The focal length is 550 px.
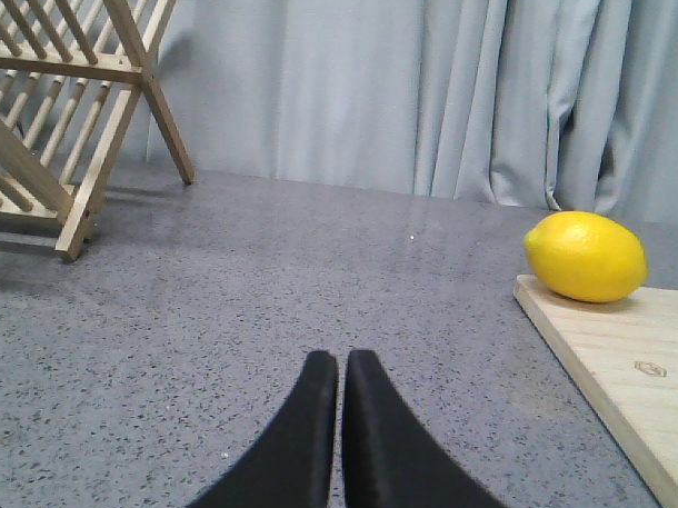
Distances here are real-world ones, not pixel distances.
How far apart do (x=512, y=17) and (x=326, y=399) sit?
704 millimetres

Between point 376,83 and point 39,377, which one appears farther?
point 376,83

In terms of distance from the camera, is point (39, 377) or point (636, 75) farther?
point (636, 75)

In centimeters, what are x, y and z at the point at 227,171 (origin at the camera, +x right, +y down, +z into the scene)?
(-15.5, -11.5, 76.0)

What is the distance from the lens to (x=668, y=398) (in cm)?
29.6

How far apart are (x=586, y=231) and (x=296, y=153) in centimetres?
46.4

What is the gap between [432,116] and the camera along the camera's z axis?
73.2cm

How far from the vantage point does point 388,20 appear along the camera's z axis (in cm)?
68.1

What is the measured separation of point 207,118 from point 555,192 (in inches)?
19.31

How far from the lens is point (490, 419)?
0.958ft

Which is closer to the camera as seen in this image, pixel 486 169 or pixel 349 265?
pixel 349 265

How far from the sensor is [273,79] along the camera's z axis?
0.726 metres

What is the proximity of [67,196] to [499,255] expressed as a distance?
39.2 centimetres

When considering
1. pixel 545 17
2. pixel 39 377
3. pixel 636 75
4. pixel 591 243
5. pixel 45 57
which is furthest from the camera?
pixel 636 75

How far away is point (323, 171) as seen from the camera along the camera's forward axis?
76.4 centimetres

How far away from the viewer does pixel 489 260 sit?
53.2cm

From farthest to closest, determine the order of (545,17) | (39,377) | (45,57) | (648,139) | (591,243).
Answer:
(648,139) > (545,17) > (45,57) > (591,243) > (39,377)

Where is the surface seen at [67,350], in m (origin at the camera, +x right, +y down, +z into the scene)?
(-0.152, 0.054, 0.312)

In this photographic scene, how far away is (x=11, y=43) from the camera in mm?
467

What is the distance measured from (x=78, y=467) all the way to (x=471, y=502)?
21.6cm

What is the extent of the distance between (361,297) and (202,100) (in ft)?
1.413

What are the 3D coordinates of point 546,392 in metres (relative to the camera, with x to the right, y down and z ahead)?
(0.120, 0.080, 0.322)

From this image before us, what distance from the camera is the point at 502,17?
667 millimetres
